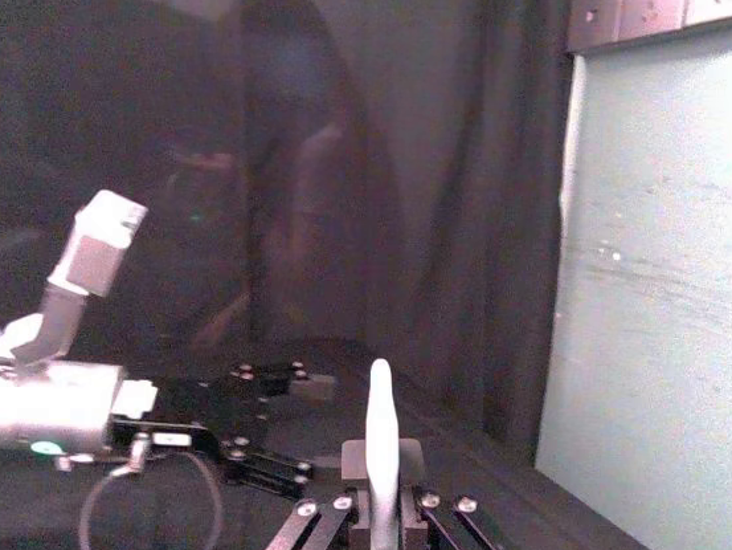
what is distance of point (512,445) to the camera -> 0.904 meters
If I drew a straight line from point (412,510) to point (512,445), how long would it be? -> 0.841 meters
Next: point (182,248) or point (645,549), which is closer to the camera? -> point (645,549)
